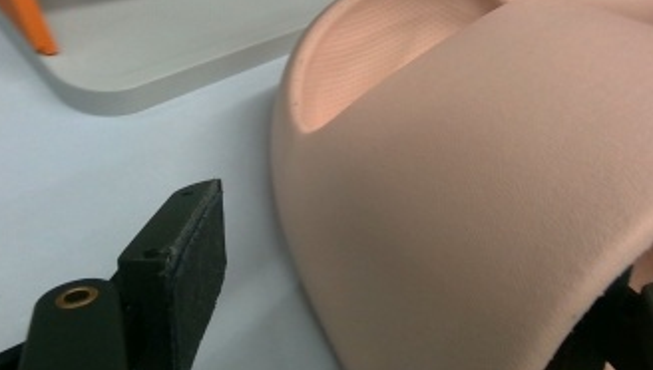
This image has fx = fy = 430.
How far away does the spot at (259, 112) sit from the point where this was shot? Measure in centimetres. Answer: 18.0 cm
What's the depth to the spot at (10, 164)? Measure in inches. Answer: 5.4 in
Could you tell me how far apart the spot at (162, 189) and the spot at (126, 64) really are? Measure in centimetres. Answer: 5.8 cm
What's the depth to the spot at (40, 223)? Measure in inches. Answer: 5.0 in
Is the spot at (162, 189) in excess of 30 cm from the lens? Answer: no
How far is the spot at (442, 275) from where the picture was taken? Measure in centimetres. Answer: 6.8 cm
